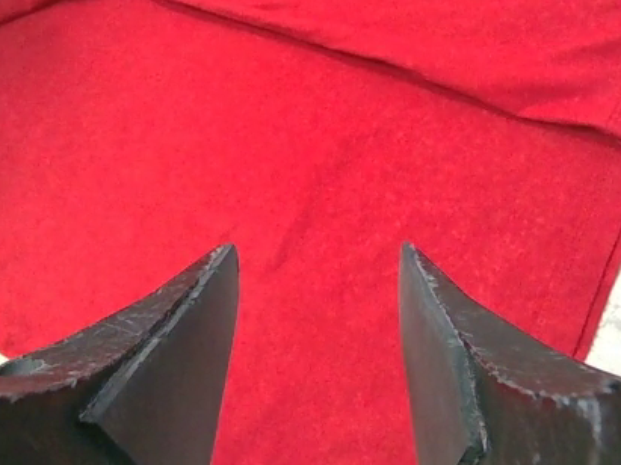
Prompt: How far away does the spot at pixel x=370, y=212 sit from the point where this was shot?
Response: 36.2 cm.

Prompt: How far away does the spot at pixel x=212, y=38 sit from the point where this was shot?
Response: 41.8 cm.

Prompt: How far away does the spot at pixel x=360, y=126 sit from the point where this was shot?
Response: 37.2 cm.

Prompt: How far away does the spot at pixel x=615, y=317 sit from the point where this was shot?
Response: 31.2 cm.

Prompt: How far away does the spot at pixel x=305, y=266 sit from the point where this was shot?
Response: 36.9 cm.

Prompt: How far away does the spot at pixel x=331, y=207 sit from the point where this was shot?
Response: 36.9 cm.

